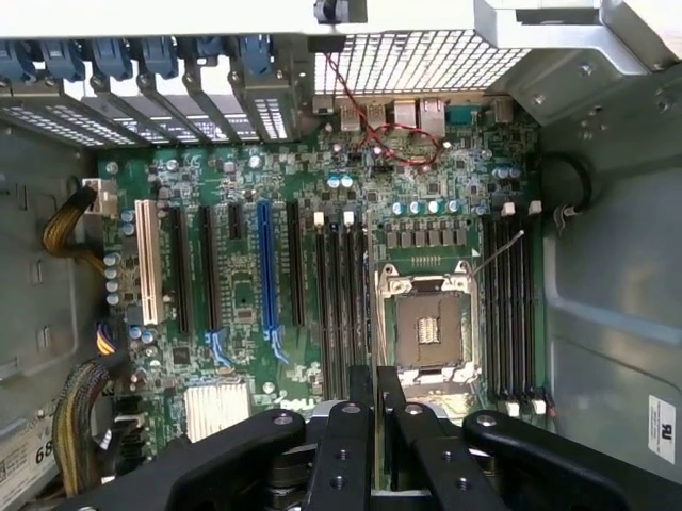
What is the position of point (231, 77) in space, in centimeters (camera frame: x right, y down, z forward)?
(-4.9, -8.4, 19.0)

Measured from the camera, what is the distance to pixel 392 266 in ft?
1.021

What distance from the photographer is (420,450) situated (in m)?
0.088

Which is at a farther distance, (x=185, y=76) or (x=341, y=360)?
(x=341, y=360)

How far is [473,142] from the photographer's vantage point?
1.021 ft

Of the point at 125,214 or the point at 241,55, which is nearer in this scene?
the point at 241,55

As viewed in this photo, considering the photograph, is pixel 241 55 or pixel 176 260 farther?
pixel 176 260

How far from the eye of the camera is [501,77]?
0.812 feet

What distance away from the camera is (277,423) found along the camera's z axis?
10.2 cm

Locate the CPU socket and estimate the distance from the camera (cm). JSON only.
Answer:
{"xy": [427, 326], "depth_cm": 31.4}

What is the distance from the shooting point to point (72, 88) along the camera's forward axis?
19.0 centimetres

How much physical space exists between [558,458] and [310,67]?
8.04 inches

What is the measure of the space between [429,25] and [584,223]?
0.184 m

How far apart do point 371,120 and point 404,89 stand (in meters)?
0.034

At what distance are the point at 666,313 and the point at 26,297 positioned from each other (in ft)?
1.099

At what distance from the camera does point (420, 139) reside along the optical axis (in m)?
0.293

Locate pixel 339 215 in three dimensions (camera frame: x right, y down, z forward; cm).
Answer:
(-0.1, -3.3, 30.6)

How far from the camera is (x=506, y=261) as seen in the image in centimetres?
31.5
